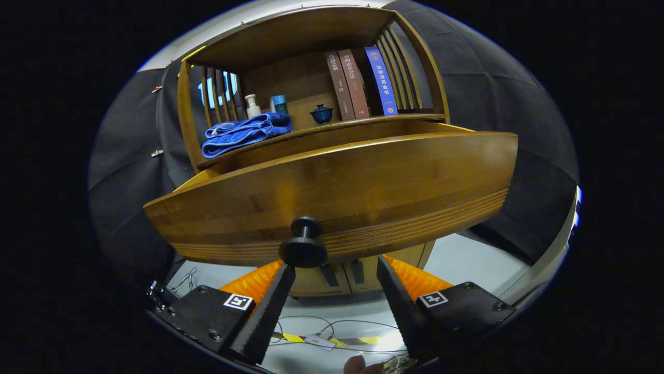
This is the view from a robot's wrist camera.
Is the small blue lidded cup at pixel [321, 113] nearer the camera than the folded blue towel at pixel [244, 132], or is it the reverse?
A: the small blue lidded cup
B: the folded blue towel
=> B
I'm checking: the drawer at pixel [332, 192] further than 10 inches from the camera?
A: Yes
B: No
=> B
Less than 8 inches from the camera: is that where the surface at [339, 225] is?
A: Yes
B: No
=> A
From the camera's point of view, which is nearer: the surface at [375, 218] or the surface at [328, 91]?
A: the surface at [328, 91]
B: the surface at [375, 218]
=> B
